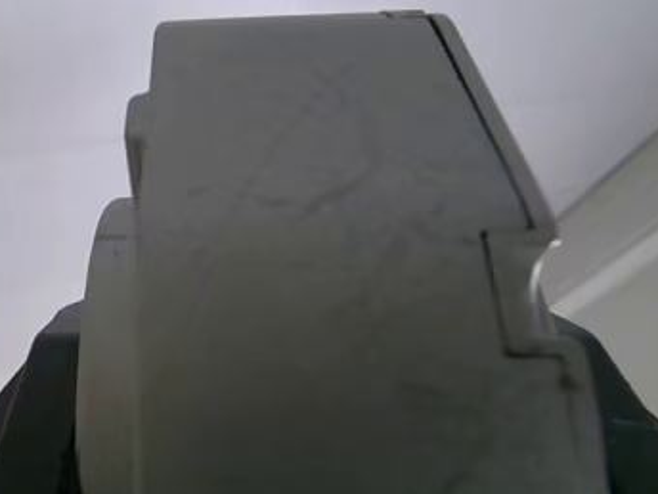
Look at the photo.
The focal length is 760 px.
The photo places pixel (67,447) at a depth of 6.3 centimetres.
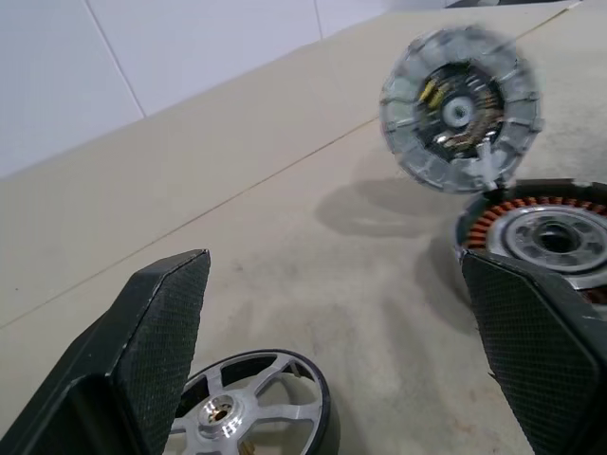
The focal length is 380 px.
The photo places pixel (369,409) at a depth of 16.0 centimetres.
